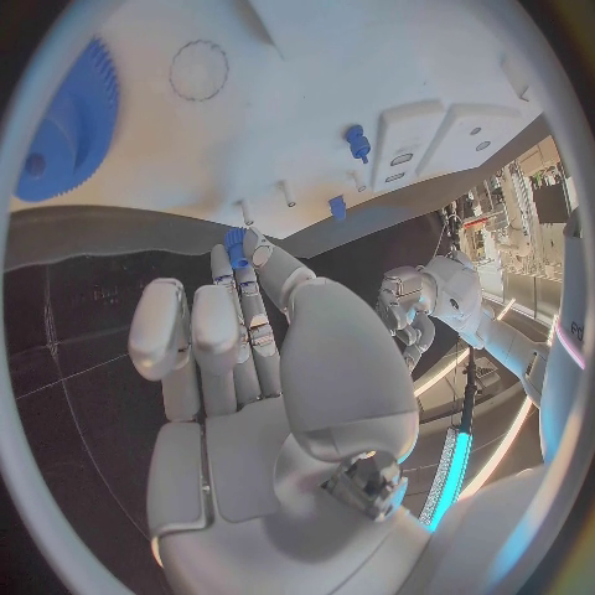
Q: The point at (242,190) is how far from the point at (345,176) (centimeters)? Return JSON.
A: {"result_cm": 11.0}
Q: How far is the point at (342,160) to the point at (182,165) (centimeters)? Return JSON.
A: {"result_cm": 13.1}
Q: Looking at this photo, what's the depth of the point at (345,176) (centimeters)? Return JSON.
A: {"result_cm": 16.0}
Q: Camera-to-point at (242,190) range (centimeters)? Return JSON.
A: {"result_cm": 13.1}
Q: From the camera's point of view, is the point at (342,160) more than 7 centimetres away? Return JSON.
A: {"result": true}
